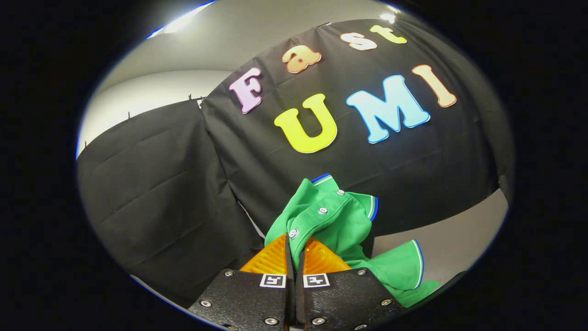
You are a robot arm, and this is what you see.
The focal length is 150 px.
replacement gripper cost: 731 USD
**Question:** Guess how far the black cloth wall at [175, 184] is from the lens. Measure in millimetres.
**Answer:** 667

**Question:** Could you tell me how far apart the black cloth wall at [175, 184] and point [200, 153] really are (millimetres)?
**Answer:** 302

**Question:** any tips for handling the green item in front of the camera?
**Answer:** It's soft and floppy, so pinch it firmly and move it slowly so it doesn't slip or snag.

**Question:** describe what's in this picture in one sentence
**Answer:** A fisheye view of a gripper with orange fingertips at a green garment with blue and white trim, in front of a black backdrop with colorful letters reading "Fast UMI".

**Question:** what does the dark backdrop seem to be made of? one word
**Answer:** Fabric

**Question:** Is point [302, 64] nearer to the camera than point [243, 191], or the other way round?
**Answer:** point [302, 64]

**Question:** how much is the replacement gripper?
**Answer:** 731 USD

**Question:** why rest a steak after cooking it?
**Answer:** So it keeps its juices

